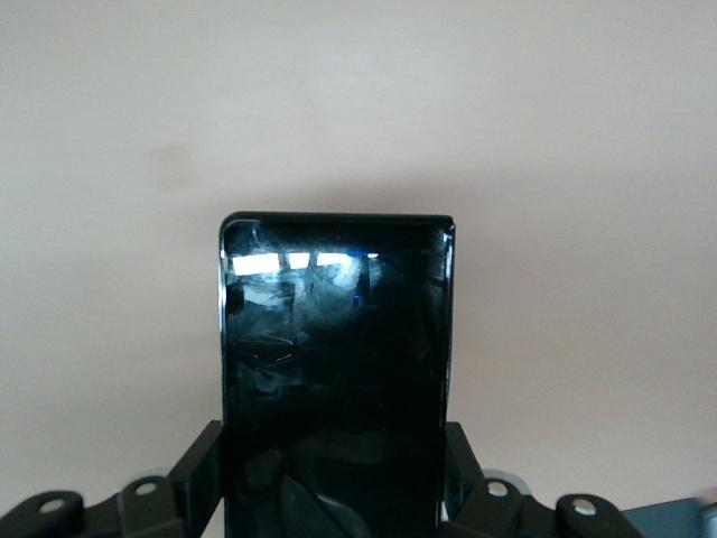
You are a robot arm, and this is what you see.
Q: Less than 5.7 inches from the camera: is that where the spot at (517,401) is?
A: No
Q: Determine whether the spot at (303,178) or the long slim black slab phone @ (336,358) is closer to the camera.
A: long slim black slab phone @ (336,358)
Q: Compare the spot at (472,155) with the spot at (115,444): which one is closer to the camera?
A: spot at (472,155)
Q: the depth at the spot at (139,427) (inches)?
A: 13.3
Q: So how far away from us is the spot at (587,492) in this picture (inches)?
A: 14.6
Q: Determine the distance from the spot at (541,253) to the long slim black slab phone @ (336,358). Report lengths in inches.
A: 8.9
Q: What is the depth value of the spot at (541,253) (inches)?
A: 12.1
